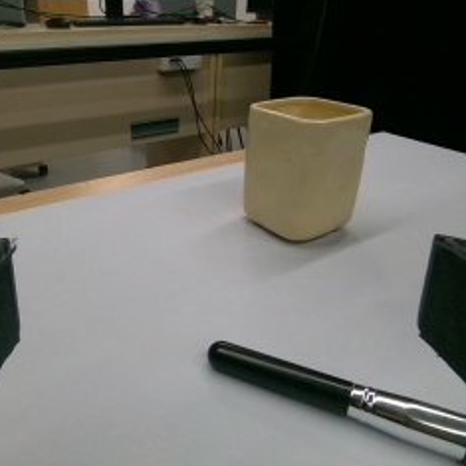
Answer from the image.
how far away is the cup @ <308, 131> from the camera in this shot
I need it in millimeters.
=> 331
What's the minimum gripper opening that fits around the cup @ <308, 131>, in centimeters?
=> 9.9
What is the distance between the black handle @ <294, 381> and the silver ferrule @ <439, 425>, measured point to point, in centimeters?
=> 6.7
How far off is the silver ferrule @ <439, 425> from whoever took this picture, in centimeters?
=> 19.8
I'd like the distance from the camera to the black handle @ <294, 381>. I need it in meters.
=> 0.228
